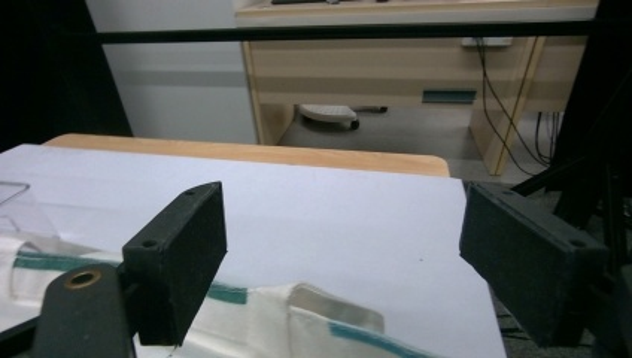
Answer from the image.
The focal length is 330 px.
Where along the depth axis is the surface at [119, 79], counting from the camera (inches)? Just the number. Answer: 62.7
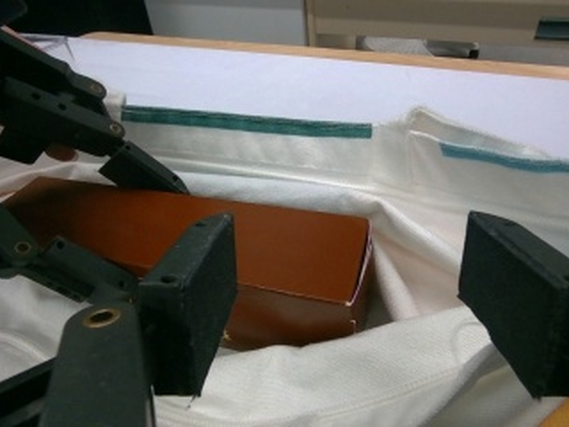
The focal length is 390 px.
Where along the depth axis is the surface at [418, 328], counting from the camera (inches)? Just the number. Answer: 5.2
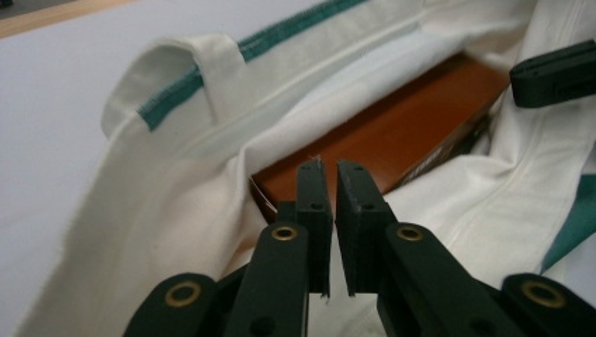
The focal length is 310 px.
Where along the depth axis is the surface at [295, 312], counting from the camera (inches)? Just the number. Answer: 1.9
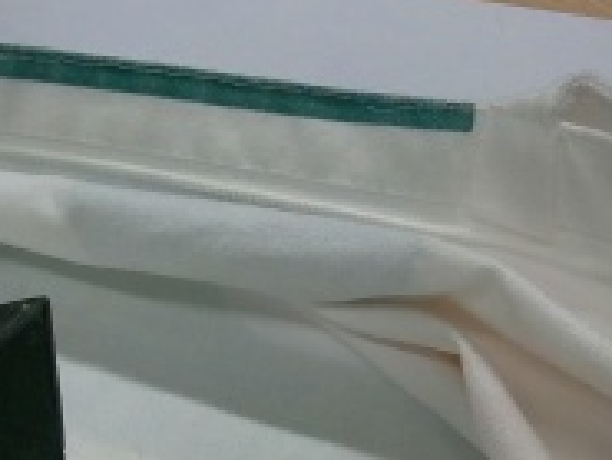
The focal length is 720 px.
Where along the depth axis is the surface at [299, 21], counting from the camera (inches)? Just the number. Answer: 16.3
